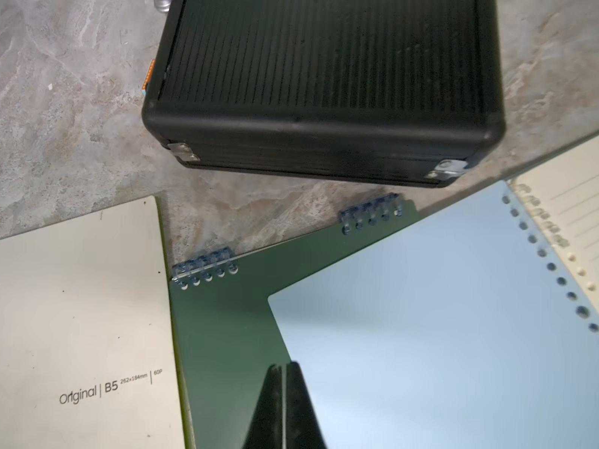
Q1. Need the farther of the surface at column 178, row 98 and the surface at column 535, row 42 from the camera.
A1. Looking at the surface at column 178, row 98 and the surface at column 535, row 42, the one further back is the surface at column 535, row 42.

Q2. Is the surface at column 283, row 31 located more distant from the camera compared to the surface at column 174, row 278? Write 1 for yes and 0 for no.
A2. 0

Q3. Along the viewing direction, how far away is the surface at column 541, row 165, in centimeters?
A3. Measured from the camera, the surface at column 541, row 165 is 19.2 centimetres away.

